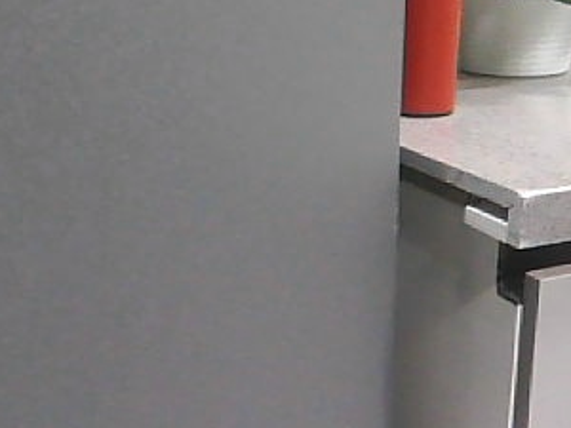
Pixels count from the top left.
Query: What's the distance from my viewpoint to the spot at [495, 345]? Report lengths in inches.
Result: 33.3in
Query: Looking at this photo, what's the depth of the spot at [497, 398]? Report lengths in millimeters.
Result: 853mm
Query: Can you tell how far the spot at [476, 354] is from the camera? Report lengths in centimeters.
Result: 86.9cm
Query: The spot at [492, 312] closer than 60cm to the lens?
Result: no
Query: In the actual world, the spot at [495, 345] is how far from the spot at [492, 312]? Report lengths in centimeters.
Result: 3.1cm
